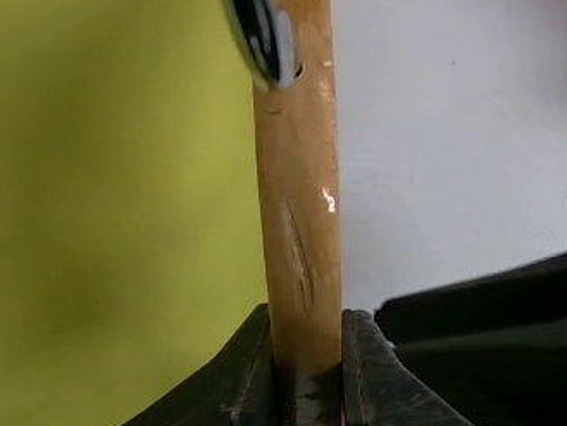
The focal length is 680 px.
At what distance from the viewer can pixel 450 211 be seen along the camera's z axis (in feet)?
1.04

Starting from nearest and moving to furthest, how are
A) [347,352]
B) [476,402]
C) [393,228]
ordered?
[347,352]
[476,402]
[393,228]

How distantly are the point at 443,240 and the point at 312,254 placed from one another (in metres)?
0.21

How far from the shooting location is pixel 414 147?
0.30 m

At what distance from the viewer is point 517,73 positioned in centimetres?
35.1

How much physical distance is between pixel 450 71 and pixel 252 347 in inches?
9.32

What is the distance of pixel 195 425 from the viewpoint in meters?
0.08

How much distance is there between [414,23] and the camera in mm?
303

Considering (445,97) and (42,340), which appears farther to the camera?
(445,97)

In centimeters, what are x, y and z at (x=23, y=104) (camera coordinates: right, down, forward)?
(-6.9, -2.9, 18.8)

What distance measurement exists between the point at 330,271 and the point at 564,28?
0.33 metres

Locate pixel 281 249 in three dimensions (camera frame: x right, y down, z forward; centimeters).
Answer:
(0.0, 0.6, 11.5)

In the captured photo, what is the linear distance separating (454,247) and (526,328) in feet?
0.50

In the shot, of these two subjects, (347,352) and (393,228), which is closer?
(347,352)

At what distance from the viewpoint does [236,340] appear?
0.396 ft

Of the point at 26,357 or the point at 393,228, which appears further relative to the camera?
the point at 393,228

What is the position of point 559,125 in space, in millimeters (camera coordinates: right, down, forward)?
(158, -50, 376)

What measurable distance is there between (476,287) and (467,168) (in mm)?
138

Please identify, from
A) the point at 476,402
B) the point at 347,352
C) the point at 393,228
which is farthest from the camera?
the point at 393,228

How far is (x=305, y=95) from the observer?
0.358 ft

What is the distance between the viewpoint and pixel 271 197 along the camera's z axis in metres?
0.11

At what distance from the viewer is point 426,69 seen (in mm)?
308

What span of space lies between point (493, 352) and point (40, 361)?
0.397ft
